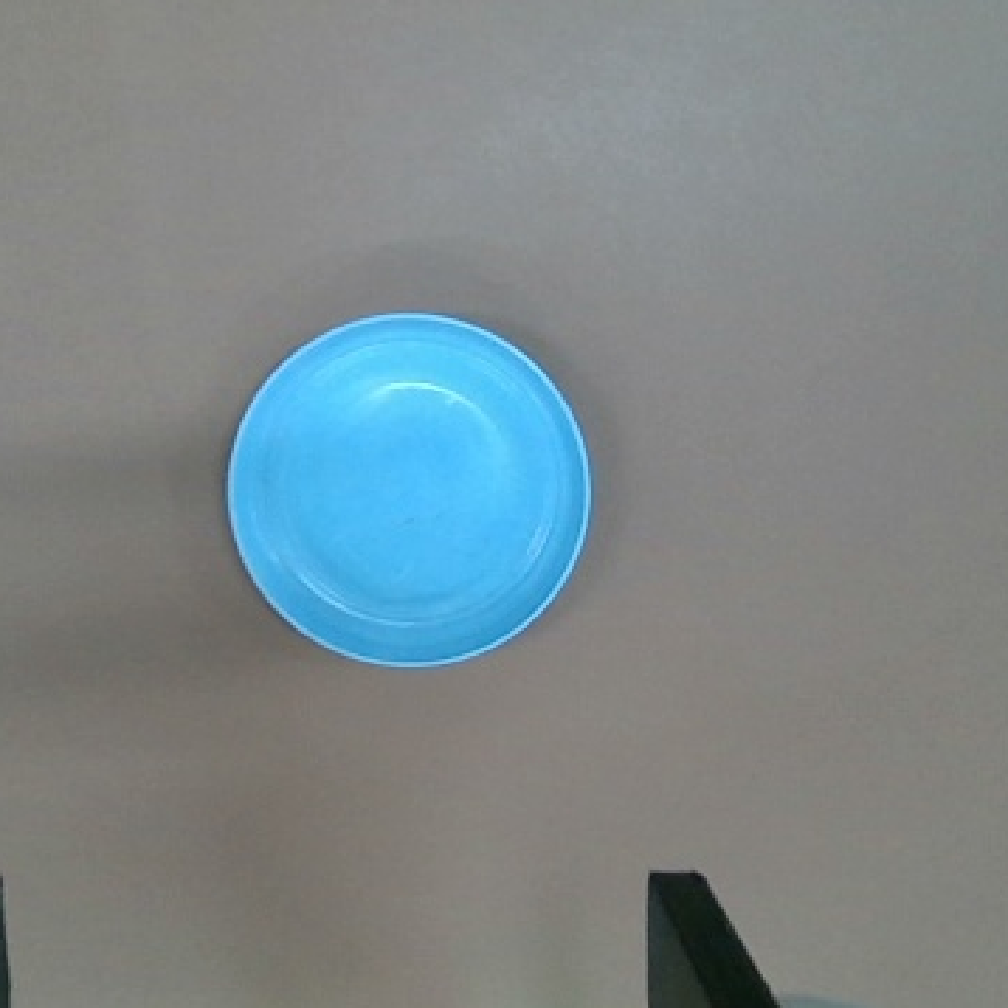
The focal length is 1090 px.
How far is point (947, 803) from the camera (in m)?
0.648
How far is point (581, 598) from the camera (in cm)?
62.9
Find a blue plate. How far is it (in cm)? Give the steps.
Location: (406, 465)
Endpoints: (229, 491), (589, 491)
Apparent span = 589 − 229 = 360 px
True span ≈ 19.7 cm
Depth = focal length × true span / apparent span = 1090 × 19.7 / 360 = 59.6 cm
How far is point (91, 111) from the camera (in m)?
0.581
